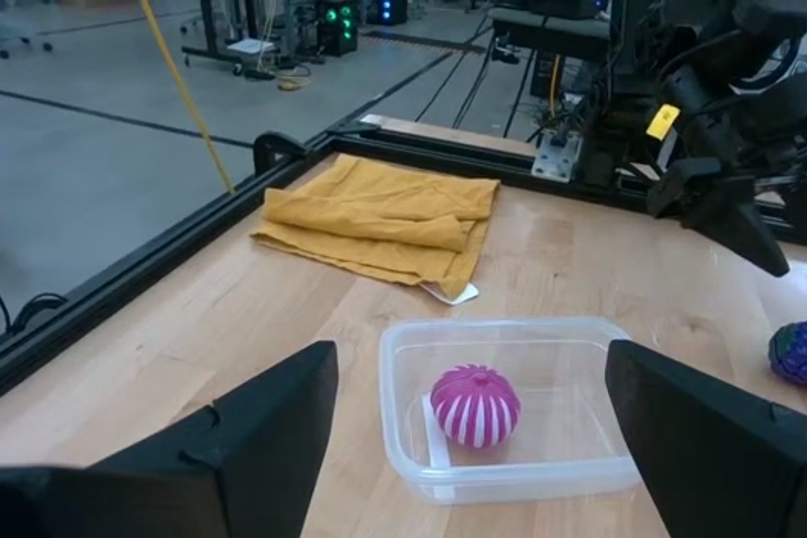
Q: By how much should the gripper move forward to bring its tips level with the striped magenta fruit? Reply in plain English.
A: 163 mm.
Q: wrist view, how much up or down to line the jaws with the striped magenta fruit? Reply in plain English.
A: Roughly 121 mm down.
